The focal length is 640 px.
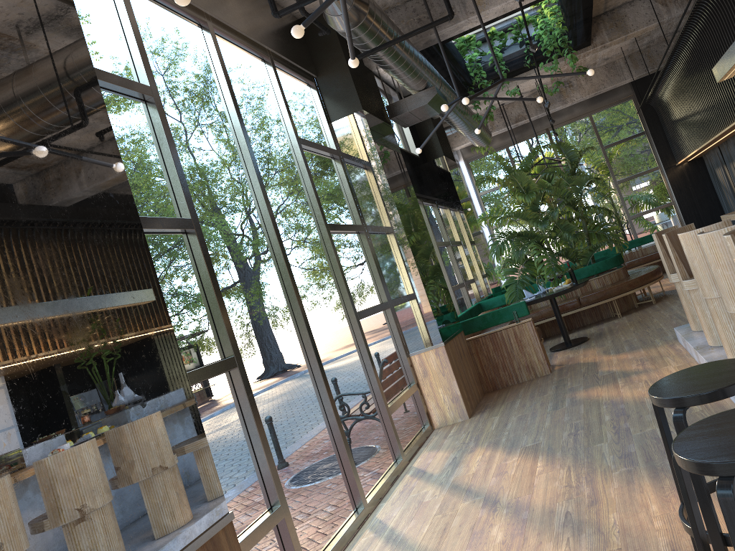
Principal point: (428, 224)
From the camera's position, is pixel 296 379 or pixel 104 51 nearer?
pixel 104 51

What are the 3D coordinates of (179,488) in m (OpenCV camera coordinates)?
(-0.88, 0.94, 2.26)

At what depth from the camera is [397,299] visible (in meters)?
6.41

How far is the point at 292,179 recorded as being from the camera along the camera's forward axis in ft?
17.5

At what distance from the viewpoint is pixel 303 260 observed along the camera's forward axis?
16.3ft

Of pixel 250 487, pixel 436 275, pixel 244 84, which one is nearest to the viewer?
pixel 250 487

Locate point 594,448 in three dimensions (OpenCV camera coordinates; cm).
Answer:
(109, 146, 416)

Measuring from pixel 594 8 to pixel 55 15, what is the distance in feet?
27.5

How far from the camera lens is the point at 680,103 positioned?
1108cm

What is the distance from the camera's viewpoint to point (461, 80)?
30.8ft

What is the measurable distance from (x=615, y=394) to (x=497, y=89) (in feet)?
9.31

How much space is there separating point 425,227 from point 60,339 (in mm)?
5449

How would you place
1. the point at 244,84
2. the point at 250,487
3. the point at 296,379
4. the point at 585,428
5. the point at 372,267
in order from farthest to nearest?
the point at 372,267 > the point at 244,84 > the point at 585,428 > the point at 296,379 > the point at 250,487

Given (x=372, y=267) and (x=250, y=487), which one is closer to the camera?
(x=250, y=487)

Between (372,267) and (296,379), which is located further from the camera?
(372,267)

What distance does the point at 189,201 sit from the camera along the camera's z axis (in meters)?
3.65

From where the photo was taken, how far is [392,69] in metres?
6.37

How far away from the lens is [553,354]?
8.17 metres

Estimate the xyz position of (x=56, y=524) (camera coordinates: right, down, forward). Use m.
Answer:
(-1.04, 0.84, 1.78)

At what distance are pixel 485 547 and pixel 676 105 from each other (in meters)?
9.95

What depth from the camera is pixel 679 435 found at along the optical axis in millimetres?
1860

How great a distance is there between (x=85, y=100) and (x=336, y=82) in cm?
421

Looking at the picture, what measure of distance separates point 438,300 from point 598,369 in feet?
5.80
